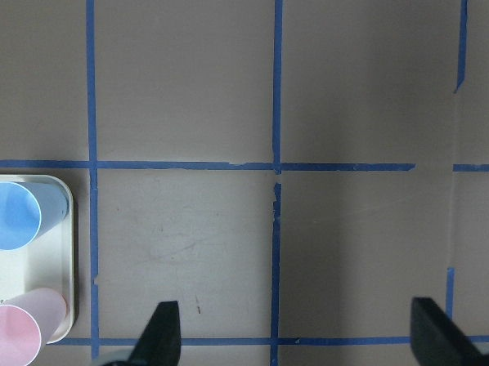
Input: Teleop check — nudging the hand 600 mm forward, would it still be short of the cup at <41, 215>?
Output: no
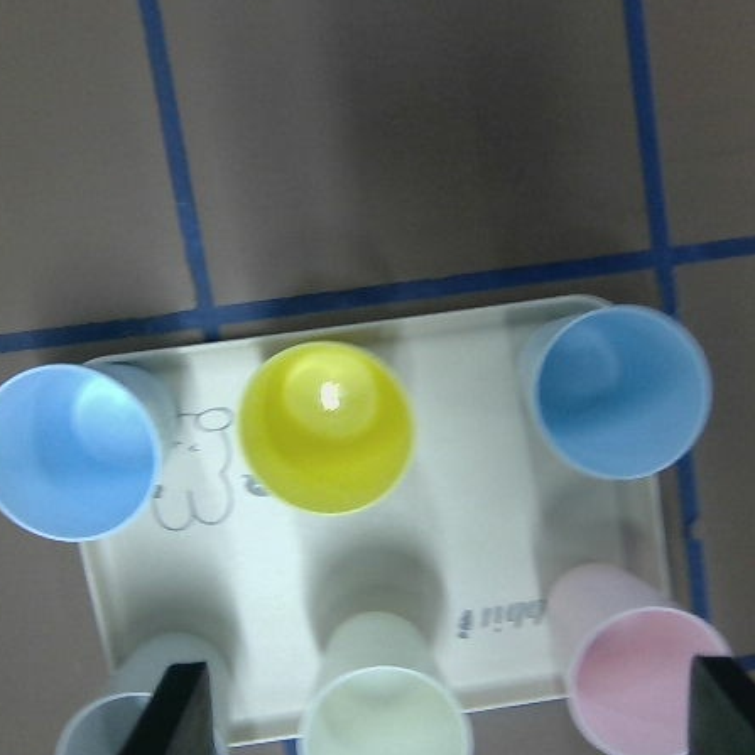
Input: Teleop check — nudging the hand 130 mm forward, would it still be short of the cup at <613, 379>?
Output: yes
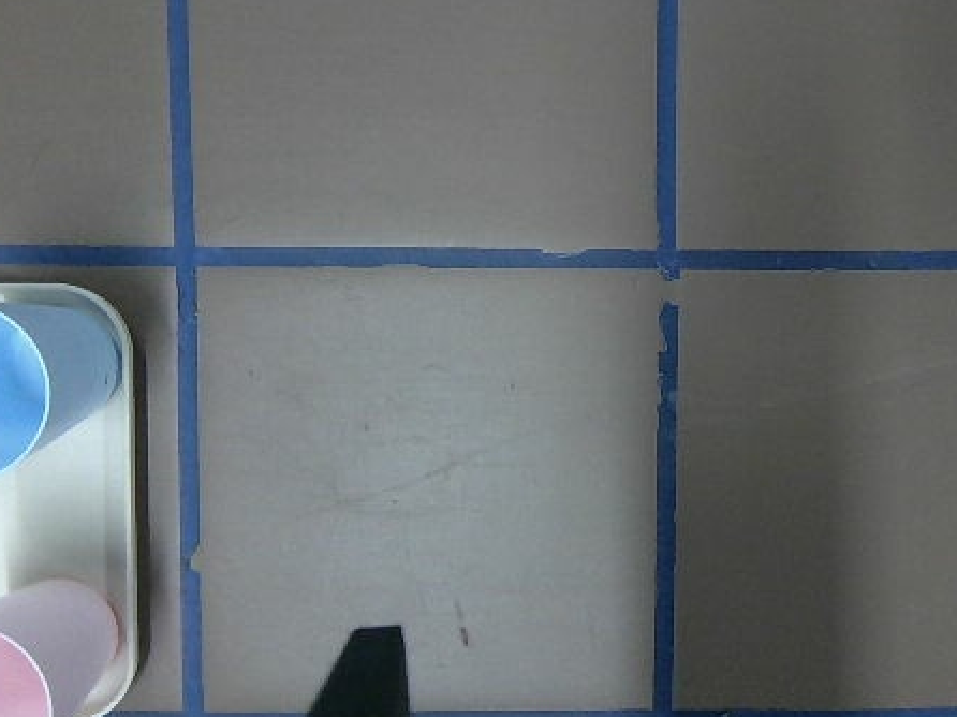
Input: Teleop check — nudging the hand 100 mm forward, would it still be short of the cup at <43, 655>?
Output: yes
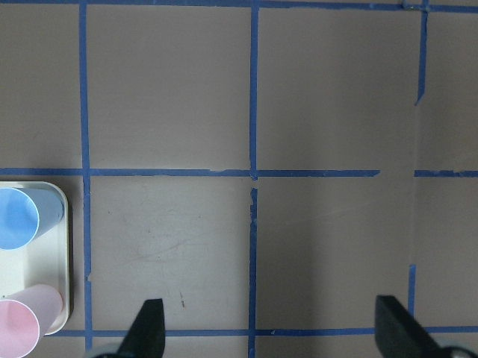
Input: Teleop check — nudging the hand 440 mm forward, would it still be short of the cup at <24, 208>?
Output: no
